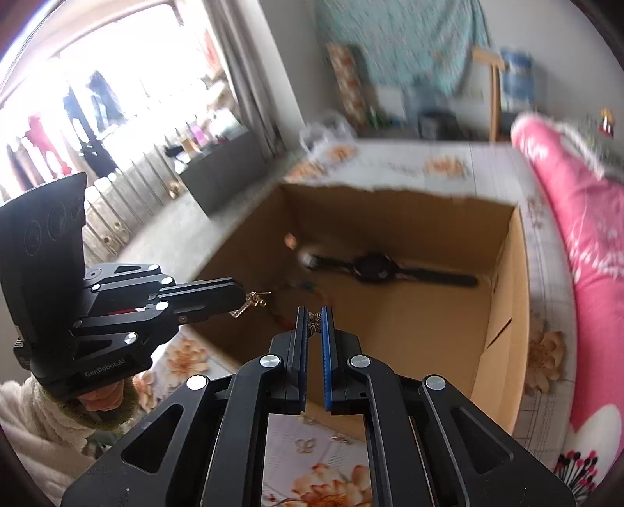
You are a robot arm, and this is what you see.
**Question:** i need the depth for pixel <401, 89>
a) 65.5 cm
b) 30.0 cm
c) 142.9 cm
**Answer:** c) 142.9 cm

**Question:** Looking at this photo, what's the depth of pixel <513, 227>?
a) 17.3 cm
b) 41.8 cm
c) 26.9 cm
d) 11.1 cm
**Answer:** a) 17.3 cm

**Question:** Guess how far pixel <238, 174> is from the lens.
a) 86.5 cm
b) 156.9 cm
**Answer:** b) 156.9 cm

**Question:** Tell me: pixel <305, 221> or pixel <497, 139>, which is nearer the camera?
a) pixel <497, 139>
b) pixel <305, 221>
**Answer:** b) pixel <305, 221>

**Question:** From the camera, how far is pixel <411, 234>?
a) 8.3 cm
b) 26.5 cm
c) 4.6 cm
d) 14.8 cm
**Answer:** b) 26.5 cm

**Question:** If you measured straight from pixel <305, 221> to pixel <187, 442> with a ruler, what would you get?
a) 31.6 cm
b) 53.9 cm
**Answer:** a) 31.6 cm

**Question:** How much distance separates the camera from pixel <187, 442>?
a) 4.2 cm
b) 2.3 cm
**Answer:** a) 4.2 cm

